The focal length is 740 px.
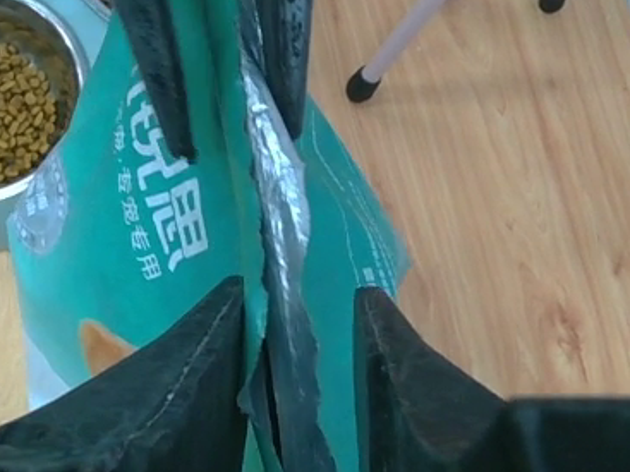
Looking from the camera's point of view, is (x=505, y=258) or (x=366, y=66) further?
(x=505, y=258)

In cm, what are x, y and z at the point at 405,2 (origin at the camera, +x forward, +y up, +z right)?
(55.2, 17.8, 6.9)

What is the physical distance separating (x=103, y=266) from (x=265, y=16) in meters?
0.100

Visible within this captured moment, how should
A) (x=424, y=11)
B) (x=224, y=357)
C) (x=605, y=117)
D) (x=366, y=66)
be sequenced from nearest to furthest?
(x=224, y=357), (x=424, y=11), (x=366, y=66), (x=605, y=117)

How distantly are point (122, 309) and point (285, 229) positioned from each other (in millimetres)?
86

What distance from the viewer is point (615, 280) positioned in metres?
0.555

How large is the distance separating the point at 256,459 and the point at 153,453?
2.51 inches

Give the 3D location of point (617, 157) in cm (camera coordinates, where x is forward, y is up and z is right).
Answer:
(57.6, 6.3, 24.0)

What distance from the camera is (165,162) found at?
0.174 m

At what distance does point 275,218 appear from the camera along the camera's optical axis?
0.414 ft

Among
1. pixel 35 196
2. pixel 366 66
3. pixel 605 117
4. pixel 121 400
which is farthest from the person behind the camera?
pixel 605 117

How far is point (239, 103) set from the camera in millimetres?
132

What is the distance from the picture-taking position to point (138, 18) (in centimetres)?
11.8

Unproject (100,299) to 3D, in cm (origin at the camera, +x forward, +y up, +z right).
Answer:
(20.4, -1.7, -5.9)

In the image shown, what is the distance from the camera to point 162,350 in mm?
110

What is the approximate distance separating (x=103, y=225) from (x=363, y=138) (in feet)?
1.132

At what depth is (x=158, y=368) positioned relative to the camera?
103mm

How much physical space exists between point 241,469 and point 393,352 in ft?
0.147

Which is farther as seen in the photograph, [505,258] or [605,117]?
[605,117]

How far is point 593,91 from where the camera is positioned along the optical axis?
0.582 meters

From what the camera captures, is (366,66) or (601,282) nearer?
(366,66)

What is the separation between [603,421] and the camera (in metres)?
0.034

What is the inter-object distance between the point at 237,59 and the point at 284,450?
0.069m
